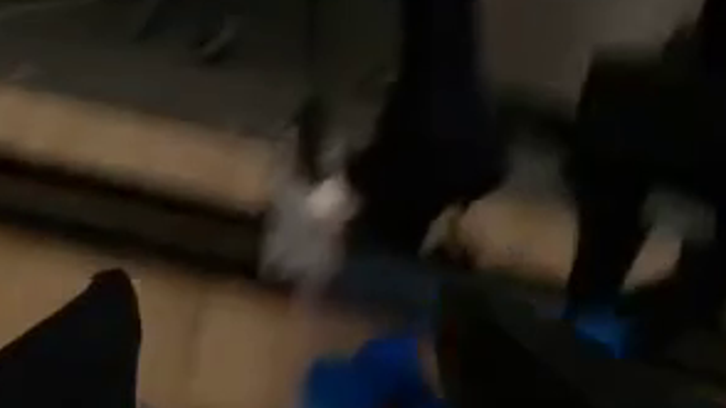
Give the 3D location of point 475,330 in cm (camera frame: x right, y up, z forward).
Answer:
(1.3, -1.5, 9.7)

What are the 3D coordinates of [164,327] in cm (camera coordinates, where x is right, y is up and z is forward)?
(-13.3, -8.3, 52.3)

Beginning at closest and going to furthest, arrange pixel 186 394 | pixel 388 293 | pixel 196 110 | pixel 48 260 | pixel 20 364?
1. pixel 20 364
2. pixel 186 394
3. pixel 48 260
4. pixel 388 293
5. pixel 196 110

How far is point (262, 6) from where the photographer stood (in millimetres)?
3082

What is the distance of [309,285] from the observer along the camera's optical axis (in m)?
0.58

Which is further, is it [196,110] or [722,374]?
[196,110]

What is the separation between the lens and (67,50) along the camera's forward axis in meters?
2.46

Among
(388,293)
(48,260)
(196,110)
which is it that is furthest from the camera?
(196,110)

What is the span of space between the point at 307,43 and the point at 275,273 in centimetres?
243.7

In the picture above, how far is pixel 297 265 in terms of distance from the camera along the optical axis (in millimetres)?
576

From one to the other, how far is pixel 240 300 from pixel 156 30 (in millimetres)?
2329

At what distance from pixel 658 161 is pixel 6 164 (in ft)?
1.49

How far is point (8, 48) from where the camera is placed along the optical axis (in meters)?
2.36

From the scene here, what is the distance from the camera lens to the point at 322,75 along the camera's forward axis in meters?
2.76

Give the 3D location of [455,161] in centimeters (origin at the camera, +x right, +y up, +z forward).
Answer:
(5.6, 2.7, 51.6)

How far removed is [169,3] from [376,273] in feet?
8.42

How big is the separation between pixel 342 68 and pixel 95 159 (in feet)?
7.36

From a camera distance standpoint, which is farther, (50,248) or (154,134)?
(154,134)

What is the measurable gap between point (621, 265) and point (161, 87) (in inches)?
86.63

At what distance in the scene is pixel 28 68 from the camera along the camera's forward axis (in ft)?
7.59

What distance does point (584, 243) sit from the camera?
15.28 inches

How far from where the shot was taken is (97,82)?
2.34 m

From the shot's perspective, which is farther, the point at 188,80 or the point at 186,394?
the point at 188,80
